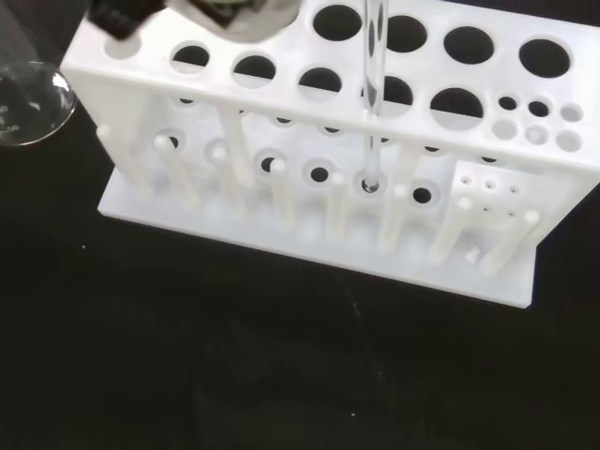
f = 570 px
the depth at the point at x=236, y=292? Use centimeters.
29.4
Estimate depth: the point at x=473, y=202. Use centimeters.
29.2
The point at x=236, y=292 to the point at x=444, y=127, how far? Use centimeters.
13.4
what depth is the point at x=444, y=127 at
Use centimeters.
22.6
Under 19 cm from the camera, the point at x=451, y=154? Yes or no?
no
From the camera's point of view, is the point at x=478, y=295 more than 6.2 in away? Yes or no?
yes
